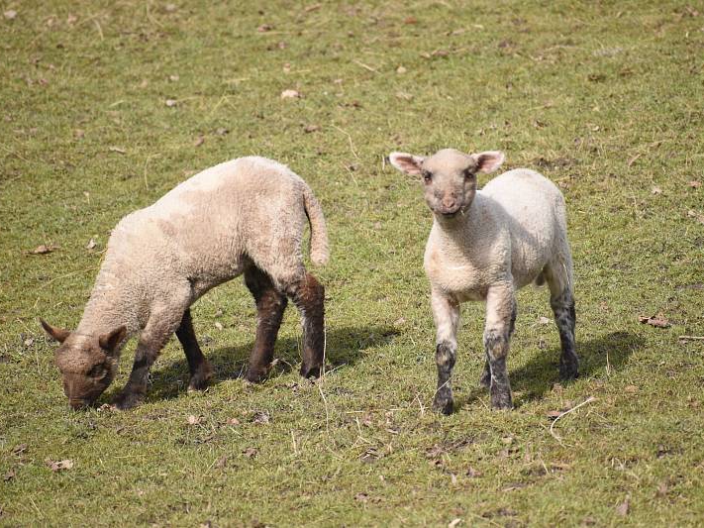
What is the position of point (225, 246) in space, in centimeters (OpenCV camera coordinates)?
(-129, -18, 1982)

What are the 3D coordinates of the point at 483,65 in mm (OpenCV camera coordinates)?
(2398, -3606, 35511)

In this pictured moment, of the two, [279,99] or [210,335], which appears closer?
[210,335]

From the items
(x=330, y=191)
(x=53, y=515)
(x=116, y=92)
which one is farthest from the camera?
(x=116, y=92)

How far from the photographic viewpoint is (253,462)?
16.5 m

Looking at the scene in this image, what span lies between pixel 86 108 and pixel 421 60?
625 cm

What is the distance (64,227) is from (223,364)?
8176 mm

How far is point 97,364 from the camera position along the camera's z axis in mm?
19367

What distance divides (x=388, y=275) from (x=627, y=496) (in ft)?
38.8

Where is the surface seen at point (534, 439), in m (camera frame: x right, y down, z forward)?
(1.50, 1.44, 16.02)

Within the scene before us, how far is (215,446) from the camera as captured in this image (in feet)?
56.8

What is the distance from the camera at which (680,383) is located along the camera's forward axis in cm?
1765

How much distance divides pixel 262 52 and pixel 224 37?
5.35ft

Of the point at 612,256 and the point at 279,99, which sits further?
the point at 279,99

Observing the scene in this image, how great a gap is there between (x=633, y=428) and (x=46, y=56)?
991 inches

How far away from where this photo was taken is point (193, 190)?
20.3m

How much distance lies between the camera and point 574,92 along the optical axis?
32.9 metres

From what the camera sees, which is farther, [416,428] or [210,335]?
[210,335]

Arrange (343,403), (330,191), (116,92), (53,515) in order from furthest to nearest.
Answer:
1. (116,92)
2. (330,191)
3. (343,403)
4. (53,515)

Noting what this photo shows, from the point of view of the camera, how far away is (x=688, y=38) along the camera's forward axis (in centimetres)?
3529

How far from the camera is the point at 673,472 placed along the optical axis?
47.7 feet

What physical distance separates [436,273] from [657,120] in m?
14.5

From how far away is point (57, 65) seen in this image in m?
38.5
